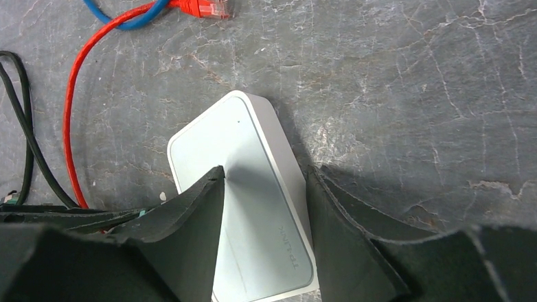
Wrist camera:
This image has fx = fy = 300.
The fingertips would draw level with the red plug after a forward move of 103 mm.
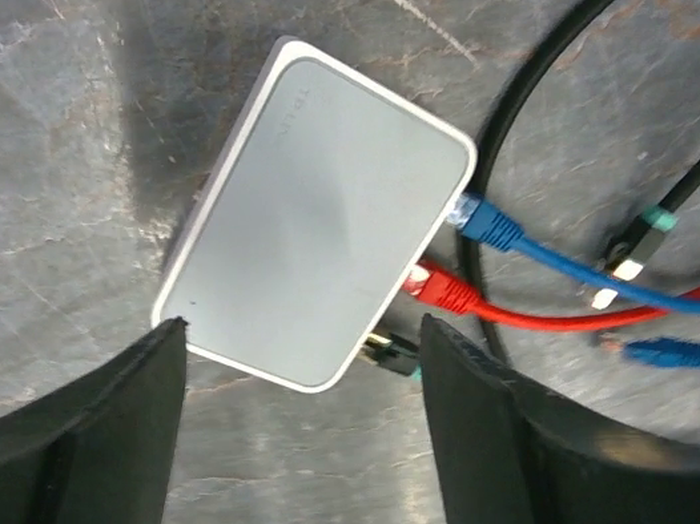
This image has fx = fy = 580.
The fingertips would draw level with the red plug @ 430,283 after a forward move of 41 mm.
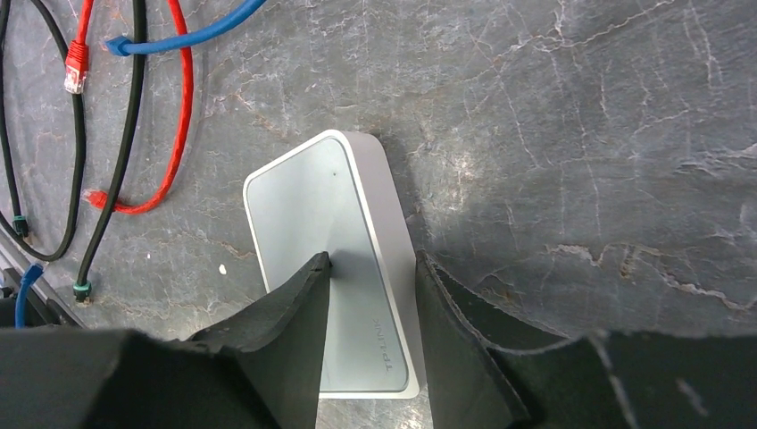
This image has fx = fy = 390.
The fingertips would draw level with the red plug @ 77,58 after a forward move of 219 mm.
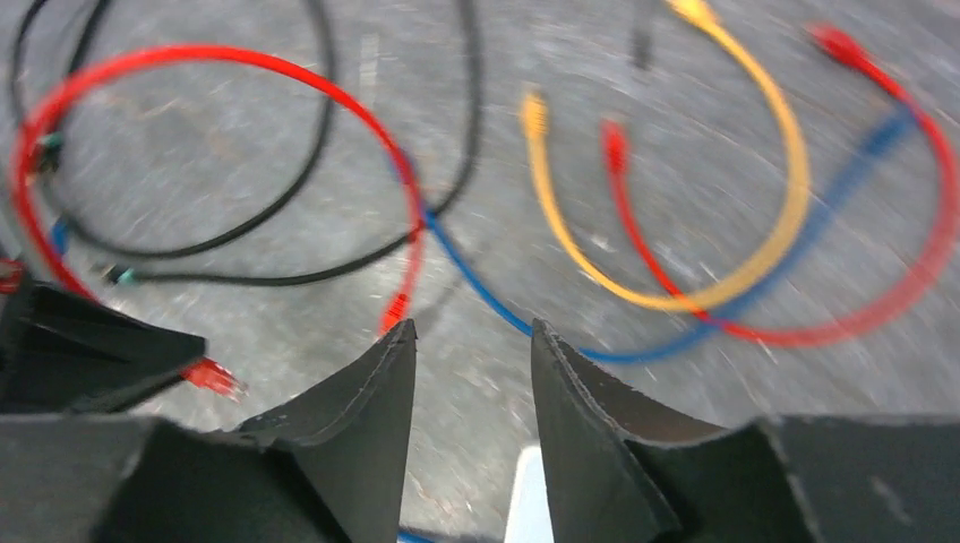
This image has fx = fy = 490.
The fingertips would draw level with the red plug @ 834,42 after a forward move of 237 mm.
